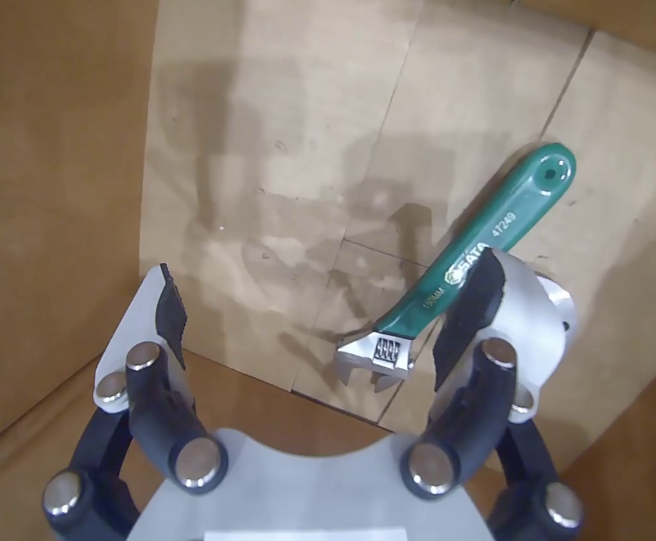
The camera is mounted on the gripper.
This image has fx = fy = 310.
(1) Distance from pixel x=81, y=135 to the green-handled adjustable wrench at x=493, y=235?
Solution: 18.0 cm.
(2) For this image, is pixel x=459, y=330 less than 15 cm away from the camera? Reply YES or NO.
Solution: YES.
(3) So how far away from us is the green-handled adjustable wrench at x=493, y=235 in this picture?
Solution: 12.7 cm.
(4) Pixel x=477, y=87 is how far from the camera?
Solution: 11.5 cm.
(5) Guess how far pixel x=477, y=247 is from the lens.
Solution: 13.1 cm.
